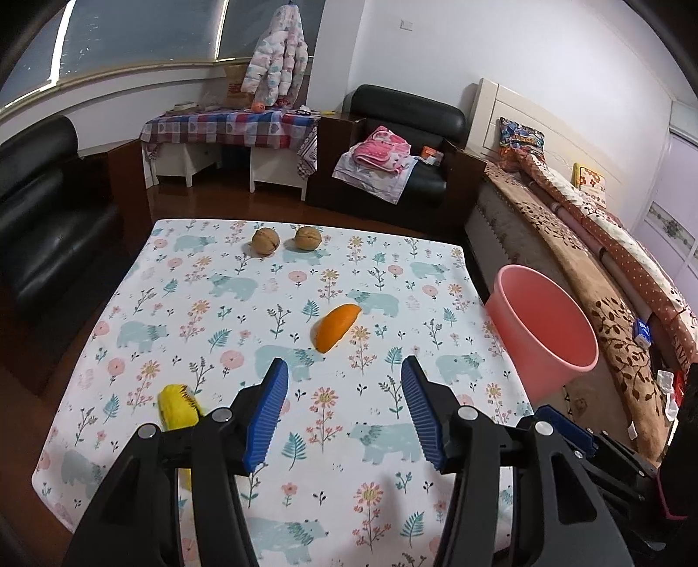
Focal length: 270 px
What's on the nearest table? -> Two walnuts, an orange wedge-shaped item, a yellow item
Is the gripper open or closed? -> Open
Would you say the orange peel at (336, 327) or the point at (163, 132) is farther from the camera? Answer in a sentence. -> When the orange peel at (336, 327) and the point at (163, 132) are compared by camera distance, the farther is the point at (163, 132).
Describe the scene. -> A table with a patterned white cloth stands in a room with black seats, a bed and a cloth-covered side table. Several small items lie on the cloth, and a pink bucket is beside the table. Black gripper parts with blue pads reach in from the bottom of the view.
